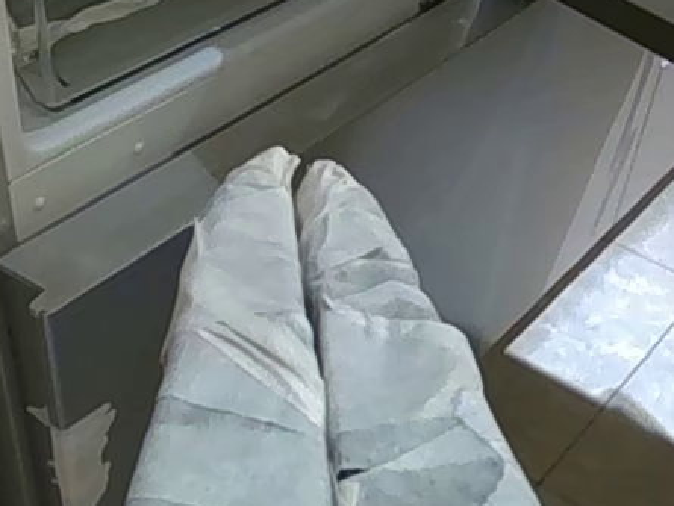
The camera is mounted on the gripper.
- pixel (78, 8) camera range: 55 cm
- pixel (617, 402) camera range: 166 cm
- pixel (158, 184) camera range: 60 cm
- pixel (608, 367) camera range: 172 cm
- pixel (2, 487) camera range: 67 cm
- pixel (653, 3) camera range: 80 cm
